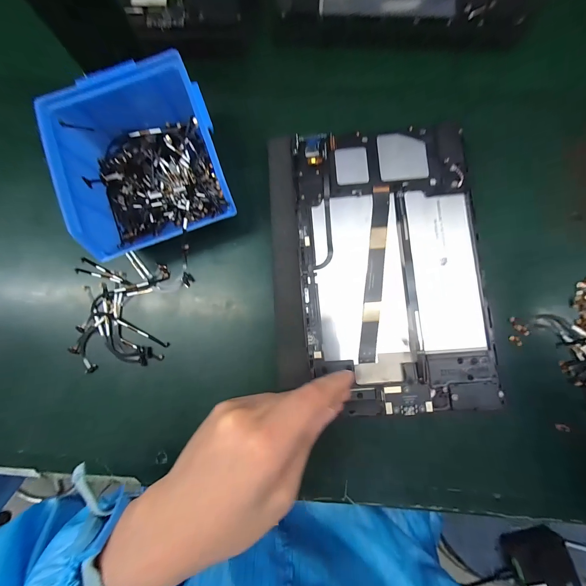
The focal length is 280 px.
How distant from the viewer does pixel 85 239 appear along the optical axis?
0.695ft

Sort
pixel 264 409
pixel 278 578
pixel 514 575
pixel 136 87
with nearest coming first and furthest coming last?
pixel 264 409
pixel 278 578
pixel 136 87
pixel 514 575

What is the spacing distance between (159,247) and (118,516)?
205mm

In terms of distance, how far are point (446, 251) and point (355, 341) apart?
107 millimetres

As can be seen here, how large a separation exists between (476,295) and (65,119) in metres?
0.365

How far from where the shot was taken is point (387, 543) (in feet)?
0.782

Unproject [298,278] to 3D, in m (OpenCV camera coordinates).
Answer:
(0.005, -0.013, 0.241)

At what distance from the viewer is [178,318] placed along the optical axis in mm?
261

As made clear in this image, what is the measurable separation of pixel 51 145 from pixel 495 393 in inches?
15.46

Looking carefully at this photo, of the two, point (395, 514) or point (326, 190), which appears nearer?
point (326, 190)

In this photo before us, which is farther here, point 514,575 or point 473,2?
point 514,575

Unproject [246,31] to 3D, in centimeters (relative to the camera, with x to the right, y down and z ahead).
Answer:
(-4.5, -25.0, 27.0)

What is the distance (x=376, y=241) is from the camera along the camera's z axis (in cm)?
24.4

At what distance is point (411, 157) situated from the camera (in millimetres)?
253

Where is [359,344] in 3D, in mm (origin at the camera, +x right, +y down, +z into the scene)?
(54, 42, 234)

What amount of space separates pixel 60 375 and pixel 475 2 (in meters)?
0.530

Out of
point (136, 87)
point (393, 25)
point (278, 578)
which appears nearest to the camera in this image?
point (278, 578)

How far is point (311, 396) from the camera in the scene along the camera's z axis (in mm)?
160

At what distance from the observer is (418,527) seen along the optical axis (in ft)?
1.043

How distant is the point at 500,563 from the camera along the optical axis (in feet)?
1.523

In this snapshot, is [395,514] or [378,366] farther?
[395,514]

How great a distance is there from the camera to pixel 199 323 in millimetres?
261

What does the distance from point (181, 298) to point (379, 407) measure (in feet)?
0.642
